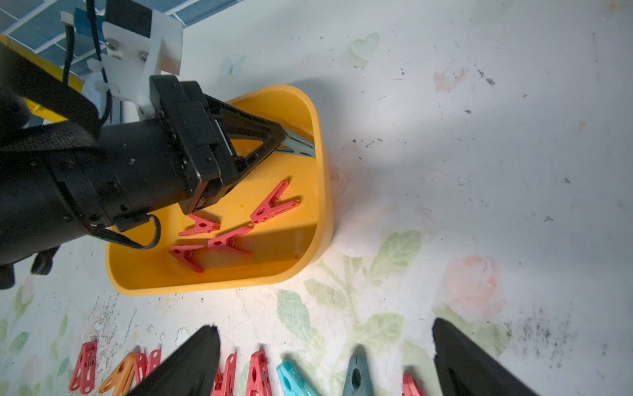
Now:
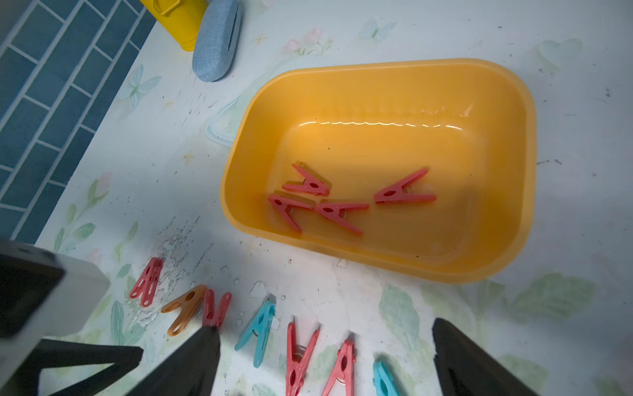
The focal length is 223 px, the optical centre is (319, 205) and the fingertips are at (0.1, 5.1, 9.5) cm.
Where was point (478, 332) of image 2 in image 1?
[351, 304]
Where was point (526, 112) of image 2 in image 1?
[311, 119]
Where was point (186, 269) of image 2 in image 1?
[118, 342]
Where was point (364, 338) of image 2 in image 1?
[271, 345]
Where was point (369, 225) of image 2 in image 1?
[254, 243]
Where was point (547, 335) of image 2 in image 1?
[397, 287]
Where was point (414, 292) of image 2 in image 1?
[300, 289]
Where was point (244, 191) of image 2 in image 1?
[138, 254]
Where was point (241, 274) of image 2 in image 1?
[165, 327]
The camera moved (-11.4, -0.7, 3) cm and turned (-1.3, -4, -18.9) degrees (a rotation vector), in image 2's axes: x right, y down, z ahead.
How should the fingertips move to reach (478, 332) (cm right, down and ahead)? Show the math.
Match in image 1: (351, 304)
Lens distortion: small
Without the rotation = (351, 304) rotated by (1.3, 4, 18.9) degrees = (333, 306)
Parallax in x = 333 − 478 = -145 px
Pixels from centre = 333 − 319 = 14 px
Depth = (focal length × move right − pixels from centre × move ahead) ÷ parallax = (223 × (-11.4) − 14 × 3) ÷ (-145) = (-2542.2 − 42) ÷ (-145) = -2584.2 ÷ (-145) = 17.8 cm
Right of the camera ≈ 12.8 cm
Down from the camera ≈ 9.5 cm
From the fingertips = (right, down, depth) − fingertips = (12.8, 9.5, 17.8) − (0.1, 5.1, 9.5) = (12.7, 4.4, 8.3) cm
Between the fingers? no
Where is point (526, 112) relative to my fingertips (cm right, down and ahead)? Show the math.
Match in image 1: (311, 119)
Lens distortion: small
Without the rotation = (311, 119) rotated by (1.3, 4, 18.9) degrees = (356, 117)
Parallax in x = 356 − 526 = -170 px
Pixels from centre = 356 − 319 = 37 px
Depth = (focal length × move right − pixels from centre × move ahead) ÷ parallax = (223 × (-11.4) − 37 × 3) ÷ (-170) = (-2542.2 − 111) ÷ (-170) = -2653.2 ÷ (-170) = 15.6 cm
Right of the camera ≈ 14.5 cm
Down from the camera ≈ -6.1 cm
From the fingertips = (right, down, depth) − fingertips = (14.5, -6.1, 15.6) − (0.1, 5.1, 9.5) = (14.4, -11.2, 6.1) cm
Between the fingers? no
